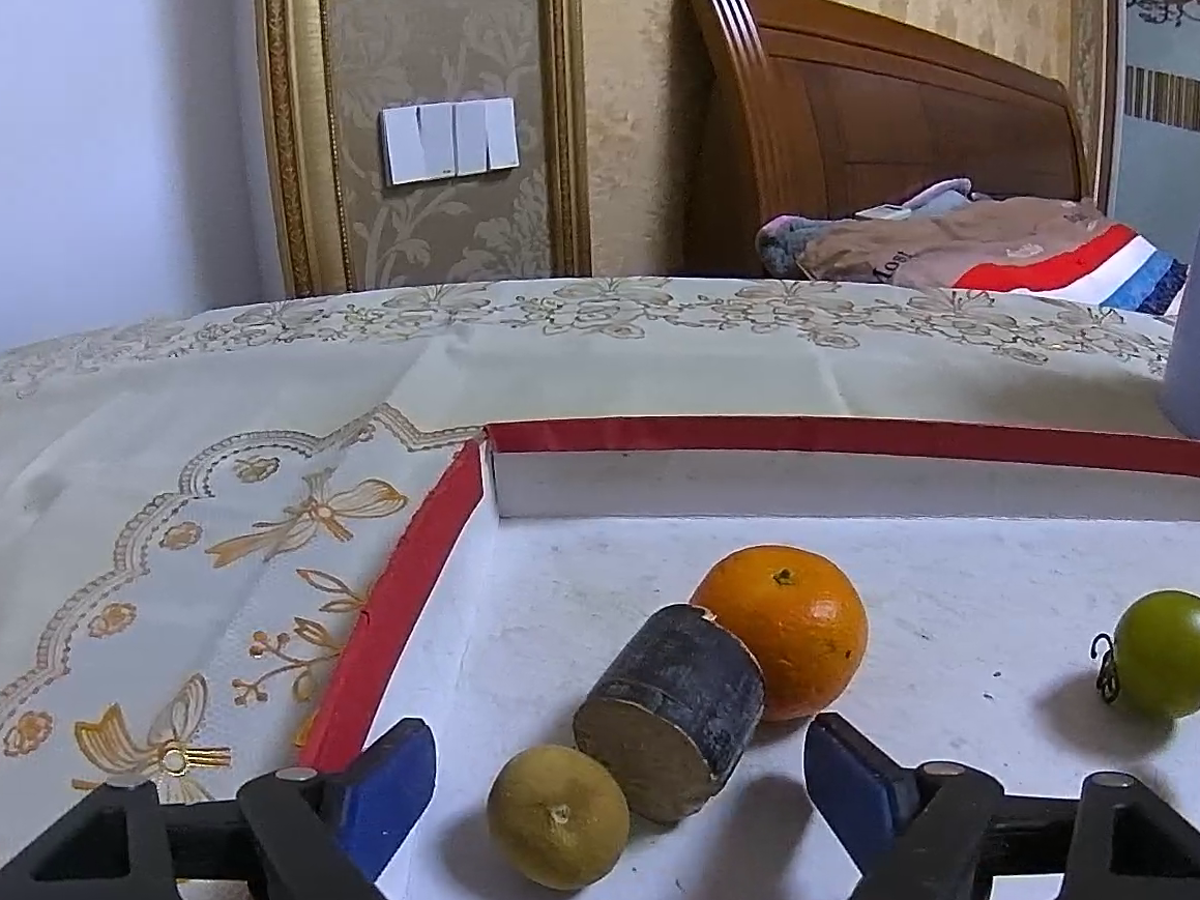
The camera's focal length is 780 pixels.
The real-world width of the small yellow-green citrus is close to 1.1 in.
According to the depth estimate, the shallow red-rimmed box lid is 7.3 in from the camera.
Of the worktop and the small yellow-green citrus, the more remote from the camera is the worktop.
